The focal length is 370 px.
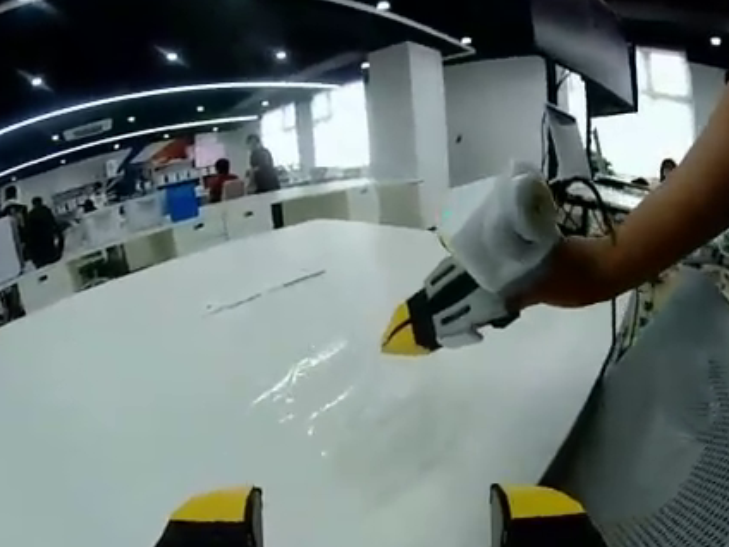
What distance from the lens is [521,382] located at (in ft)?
1.166

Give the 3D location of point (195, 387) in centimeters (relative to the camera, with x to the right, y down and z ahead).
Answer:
(-21.0, 13.5, 39.8)

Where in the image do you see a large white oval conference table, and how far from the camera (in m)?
(122, 405), 0.362 m

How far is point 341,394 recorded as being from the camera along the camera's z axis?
1.214ft

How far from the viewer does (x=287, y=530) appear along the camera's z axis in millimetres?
210

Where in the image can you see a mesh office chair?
[690, 439]

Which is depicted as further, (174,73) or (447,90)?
(447,90)

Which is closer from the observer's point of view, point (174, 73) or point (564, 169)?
point (564, 169)

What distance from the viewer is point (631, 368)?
0.284m

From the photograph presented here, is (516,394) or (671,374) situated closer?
(671,374)

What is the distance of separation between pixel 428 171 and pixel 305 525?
4399 millimetres

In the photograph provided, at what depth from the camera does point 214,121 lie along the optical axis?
523.4 cm

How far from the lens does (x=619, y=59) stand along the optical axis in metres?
0.885

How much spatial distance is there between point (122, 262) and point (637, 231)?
4.783m

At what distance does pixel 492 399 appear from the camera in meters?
0.335

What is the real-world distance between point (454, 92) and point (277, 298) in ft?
16.940

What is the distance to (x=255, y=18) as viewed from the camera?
3.405 m

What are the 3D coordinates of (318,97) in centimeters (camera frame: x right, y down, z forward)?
(-73.3, -286.1, 536.5)

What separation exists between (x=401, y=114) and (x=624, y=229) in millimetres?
4406
